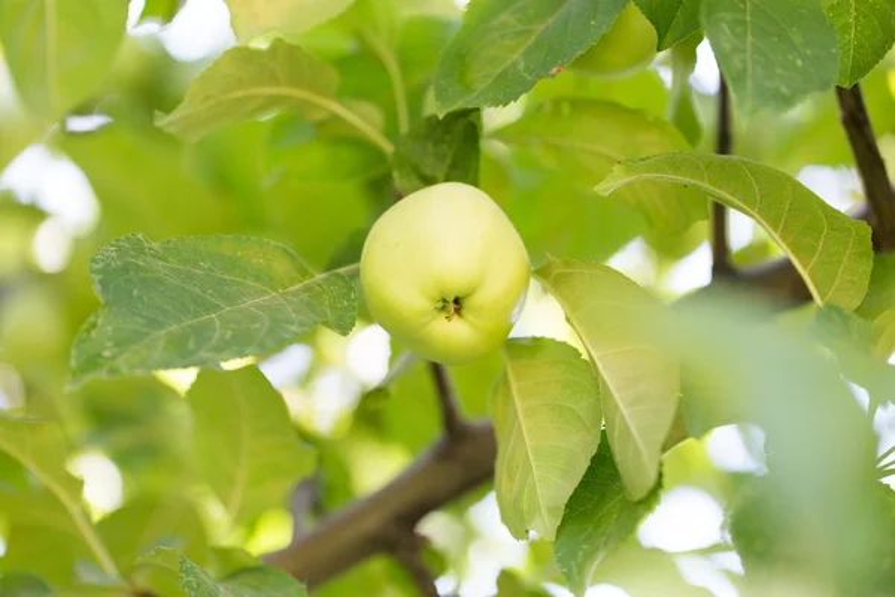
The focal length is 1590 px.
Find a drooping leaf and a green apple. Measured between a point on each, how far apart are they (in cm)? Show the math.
Drooping leaf: at (200, 303), depth ≈ 49.1 cm
Green apple: at (445, 273), depth ≈ 52.6 cm
Difference across the image ≈ 7.6 cm
Depth difference = 52.6 - 49.1 = 3.5 cm
Straight-line distance = √(difference across the image² + depth difference²) = √(7.6² + 3.5²) = 8.4 cm
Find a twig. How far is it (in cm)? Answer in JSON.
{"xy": [718, 208], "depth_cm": 65.1}
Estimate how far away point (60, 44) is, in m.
0.585
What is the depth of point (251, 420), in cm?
67.0
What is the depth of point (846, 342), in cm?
49.9
